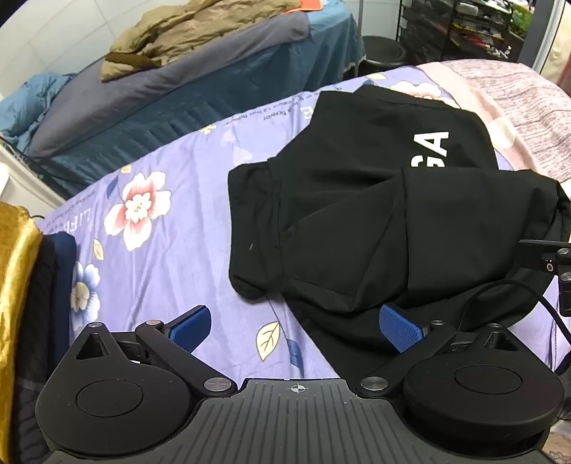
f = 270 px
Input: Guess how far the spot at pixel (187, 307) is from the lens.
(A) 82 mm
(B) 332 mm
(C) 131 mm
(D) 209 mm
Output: B
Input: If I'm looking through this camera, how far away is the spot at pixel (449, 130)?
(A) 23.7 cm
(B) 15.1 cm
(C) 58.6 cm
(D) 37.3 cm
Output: D
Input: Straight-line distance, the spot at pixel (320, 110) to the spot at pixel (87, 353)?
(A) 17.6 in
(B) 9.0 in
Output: A
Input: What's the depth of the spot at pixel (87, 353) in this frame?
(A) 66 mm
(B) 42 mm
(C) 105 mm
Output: A
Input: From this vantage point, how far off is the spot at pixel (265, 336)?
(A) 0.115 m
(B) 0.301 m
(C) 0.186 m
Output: B
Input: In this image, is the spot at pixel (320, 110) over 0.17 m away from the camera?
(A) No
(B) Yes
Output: B
